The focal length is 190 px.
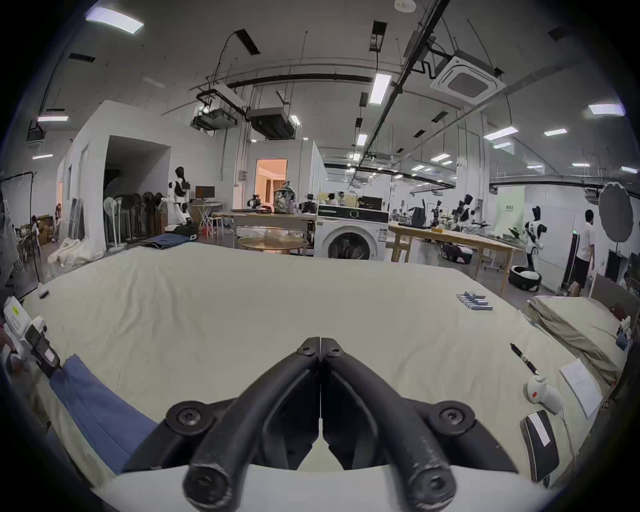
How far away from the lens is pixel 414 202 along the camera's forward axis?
7418 mm

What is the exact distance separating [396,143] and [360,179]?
103.93 inches

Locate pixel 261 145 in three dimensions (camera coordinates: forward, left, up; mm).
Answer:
(5876, 2101, 3988)

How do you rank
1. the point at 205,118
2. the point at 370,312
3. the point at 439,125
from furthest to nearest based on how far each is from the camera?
the point at 439,125 → the point at 205,118 → the point at 370,312

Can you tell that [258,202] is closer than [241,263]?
No

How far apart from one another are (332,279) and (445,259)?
4439 mm

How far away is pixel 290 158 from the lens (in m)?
5.976

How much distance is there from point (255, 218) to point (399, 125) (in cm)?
888.5

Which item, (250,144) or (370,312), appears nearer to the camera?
(370,312)

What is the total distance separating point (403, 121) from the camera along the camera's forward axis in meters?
6.567

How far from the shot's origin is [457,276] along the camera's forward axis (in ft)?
2.869

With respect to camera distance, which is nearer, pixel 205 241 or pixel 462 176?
pixel 205 241

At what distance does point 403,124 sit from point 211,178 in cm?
837.3

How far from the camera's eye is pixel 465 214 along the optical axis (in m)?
3.341

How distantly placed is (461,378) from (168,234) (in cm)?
159.9

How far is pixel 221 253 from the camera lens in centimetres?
91.9

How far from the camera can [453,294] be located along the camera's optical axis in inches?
25.60

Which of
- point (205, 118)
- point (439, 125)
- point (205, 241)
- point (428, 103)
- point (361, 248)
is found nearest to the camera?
point (361, 248)

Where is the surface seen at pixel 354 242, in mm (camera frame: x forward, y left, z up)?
(1599, -298, 113)

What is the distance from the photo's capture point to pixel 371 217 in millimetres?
1471

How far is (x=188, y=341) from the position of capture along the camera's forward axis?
318mm

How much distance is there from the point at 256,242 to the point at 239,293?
1.427 metres

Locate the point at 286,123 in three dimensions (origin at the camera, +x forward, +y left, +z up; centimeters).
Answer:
(492.1, 105.0, 412.5)
